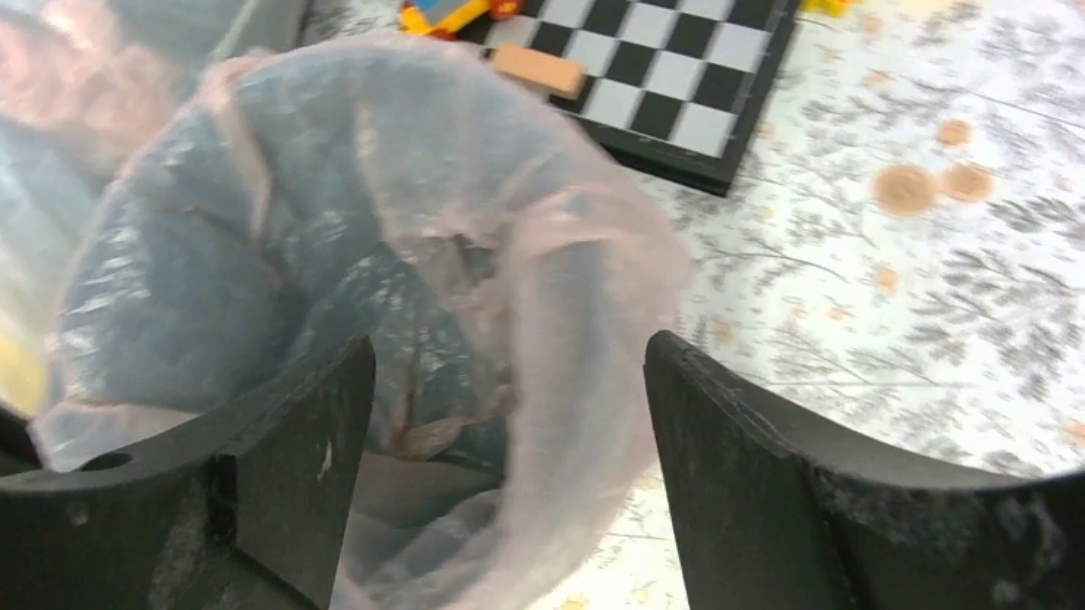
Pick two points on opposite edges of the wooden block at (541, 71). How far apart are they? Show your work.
Real size ≈ 7.8 cm
Edges: (492, 57), (581, 83)
Apparent size = √((581 - 492)² + (83 - 57)²) = 93 px
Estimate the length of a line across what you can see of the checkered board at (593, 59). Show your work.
Real size ≈ 25.7 cm
Edges: (460, 32), (767, 96)
Apparent size = √((767 - 460)² + (96 - 32)²) = 314 px
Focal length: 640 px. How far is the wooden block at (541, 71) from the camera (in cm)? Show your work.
Distance from the camera = focal length · real size / apparent size = 640 · 7.8 / 93 = 53.7 cm
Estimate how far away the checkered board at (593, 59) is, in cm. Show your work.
Distance from the camera = focal length · real size / apparent size = 640 · 25.7 / 314 = 52.4 cm
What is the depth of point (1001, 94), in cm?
45.2
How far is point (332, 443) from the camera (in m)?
0.116
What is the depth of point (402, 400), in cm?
41.2
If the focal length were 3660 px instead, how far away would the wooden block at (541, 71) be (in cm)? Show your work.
Distance from the camera = focal length · real size / apparent size = 3660 · 7.8 / 93 = 307.0 cm
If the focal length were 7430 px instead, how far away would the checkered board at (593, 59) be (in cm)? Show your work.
Distance from the camera = focal length · real size / apparent size = 7430 · 25.7 / 314 = 608.1 cm
